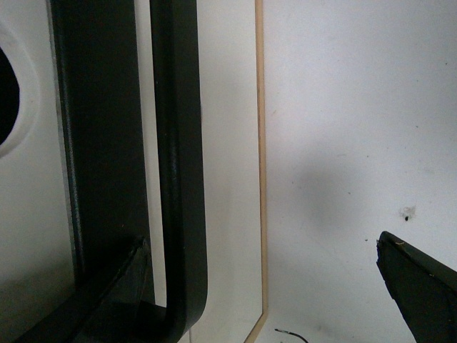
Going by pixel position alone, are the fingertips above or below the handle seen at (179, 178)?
Below.
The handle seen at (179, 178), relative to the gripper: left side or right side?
Left.
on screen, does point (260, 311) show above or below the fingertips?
Below.
